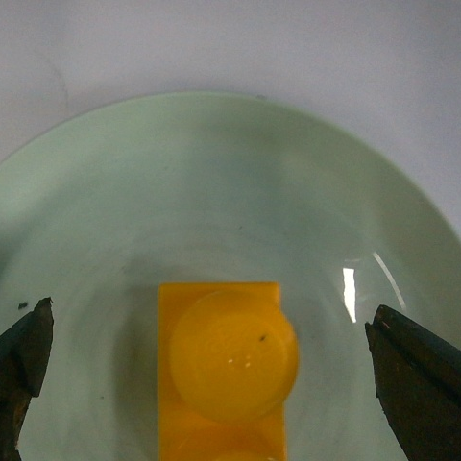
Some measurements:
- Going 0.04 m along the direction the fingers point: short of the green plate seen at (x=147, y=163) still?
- Yes.
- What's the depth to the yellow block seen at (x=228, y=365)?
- Around 0.077 m.
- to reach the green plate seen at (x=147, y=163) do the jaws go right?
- No.
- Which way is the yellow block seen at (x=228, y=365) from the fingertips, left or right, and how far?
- 0.002 m to the right.
